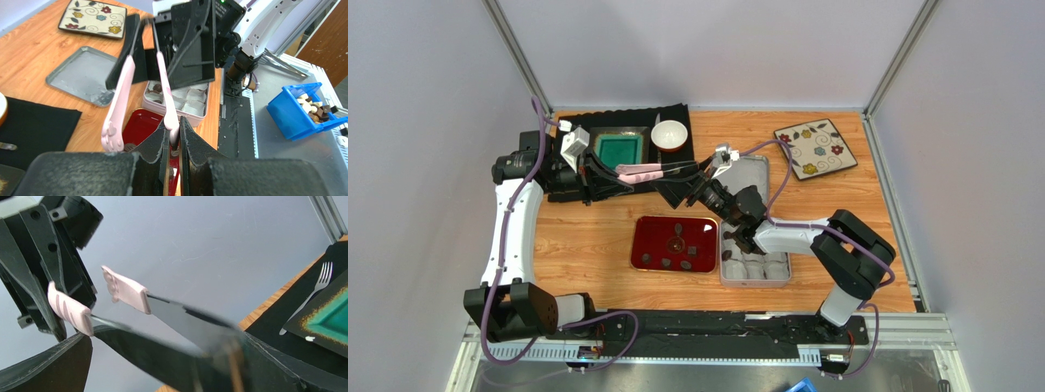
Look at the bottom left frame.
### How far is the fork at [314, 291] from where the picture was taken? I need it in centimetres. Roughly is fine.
56 centimetres

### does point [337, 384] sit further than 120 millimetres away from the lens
Nope

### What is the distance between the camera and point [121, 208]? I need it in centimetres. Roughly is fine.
60 centimetres

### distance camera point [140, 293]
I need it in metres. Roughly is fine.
0.19 metres

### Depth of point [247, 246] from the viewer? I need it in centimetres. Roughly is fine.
69 centimetres

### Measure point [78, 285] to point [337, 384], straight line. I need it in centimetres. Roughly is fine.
22 centimetres

